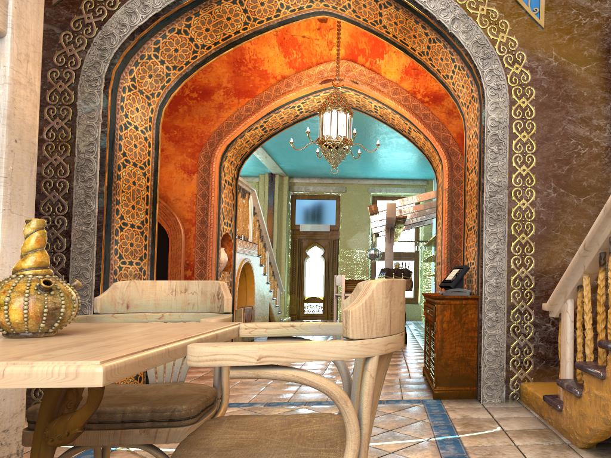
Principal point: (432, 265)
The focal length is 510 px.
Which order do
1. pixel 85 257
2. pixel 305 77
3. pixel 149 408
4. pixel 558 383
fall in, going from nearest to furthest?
pixel 149 408 → pixel 558 383 → pixel 85 257 → pixel 305 77

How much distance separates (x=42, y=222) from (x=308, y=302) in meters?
14.7

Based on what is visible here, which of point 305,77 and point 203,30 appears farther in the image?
point 305,77

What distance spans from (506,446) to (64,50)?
5325mm

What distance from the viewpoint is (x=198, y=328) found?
5.68ft

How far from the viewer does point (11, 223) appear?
9.03 ft

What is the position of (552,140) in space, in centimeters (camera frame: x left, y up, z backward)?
(-125, 127, -517)

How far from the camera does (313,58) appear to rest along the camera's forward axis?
7.99 m

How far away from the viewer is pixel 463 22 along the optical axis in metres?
5.01

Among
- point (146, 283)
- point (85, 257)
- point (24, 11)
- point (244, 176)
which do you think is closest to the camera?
point (146, 283)

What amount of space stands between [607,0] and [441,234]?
4.25 metres

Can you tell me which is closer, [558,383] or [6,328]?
[6,328]

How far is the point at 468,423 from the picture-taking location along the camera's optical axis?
4193 mm

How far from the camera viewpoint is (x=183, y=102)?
7.96 meters

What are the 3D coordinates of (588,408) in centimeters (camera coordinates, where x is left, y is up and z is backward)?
(-109, -95, -340)

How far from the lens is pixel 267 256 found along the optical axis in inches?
471

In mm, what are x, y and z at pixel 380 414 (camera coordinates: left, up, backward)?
(392, -1315, -4474)

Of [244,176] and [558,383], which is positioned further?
[244,176]

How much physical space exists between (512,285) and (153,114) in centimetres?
443

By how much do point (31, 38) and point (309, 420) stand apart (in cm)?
283

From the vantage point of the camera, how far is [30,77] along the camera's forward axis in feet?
9.44

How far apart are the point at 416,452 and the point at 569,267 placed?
1.70 meters

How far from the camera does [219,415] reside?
227 centimetres
